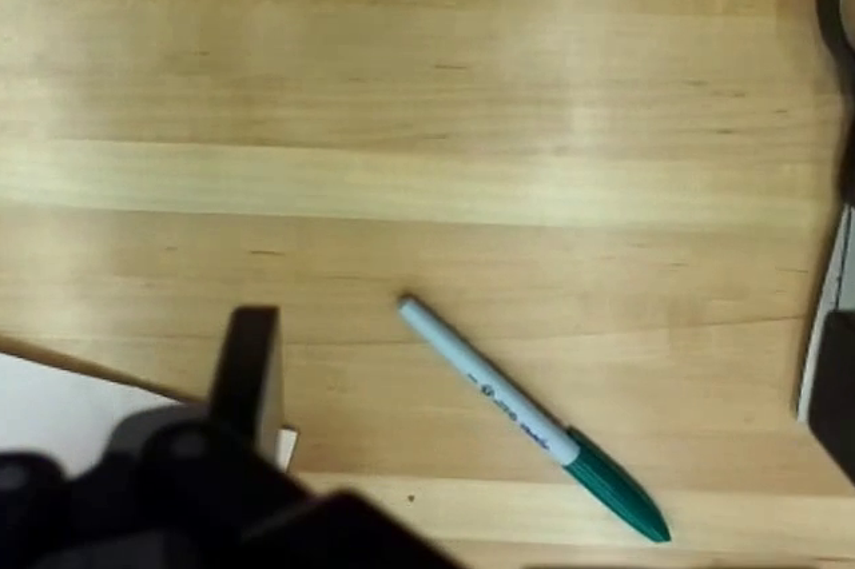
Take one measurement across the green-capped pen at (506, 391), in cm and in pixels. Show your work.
Physical size ≈ 14.6 cm
Opposite edges: (400, 297), (671, 537)
Apparent size = √((671 − 400)² + (537 − 297)²) = 362 px
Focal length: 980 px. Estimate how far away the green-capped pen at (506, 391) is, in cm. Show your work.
Distance from the camera = focal length × physical size ÷ apparent size = 980 × 14.6 ÷ 362 = 39.5 cm
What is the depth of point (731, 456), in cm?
38.9
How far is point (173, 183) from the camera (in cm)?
37.3
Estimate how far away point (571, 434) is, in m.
0.382
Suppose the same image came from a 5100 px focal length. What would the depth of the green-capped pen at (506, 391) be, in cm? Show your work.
Distance from the camera = focal length × physical size ÷ apparent size = 5100 × 14.6 ÷ 362 = 205.7 cm
